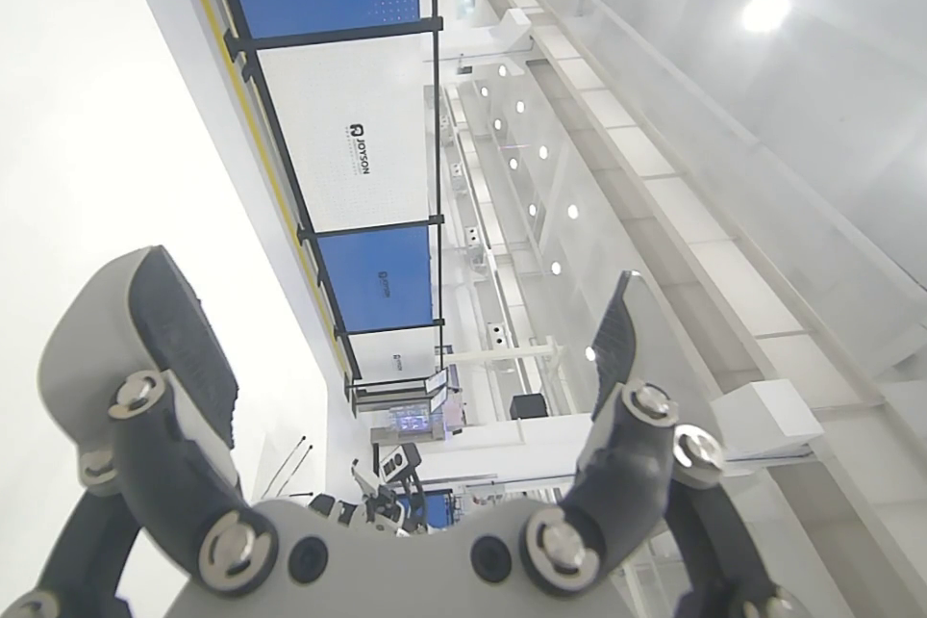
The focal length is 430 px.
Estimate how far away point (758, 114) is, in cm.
405.9
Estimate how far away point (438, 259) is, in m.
2.965
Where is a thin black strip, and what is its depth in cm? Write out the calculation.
Location: (246, 43)
Endpoints: (236, 47), (443, 23)
Span in pixels = √((443 - 236)² + (47 - 23)²) = 208 px
Real span ≈ 101.8 cm
Distance from the camera = focal length × real span / span in pixels = 430 × 101.8 / 208 = 210.5 cm
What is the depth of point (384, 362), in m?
3.521
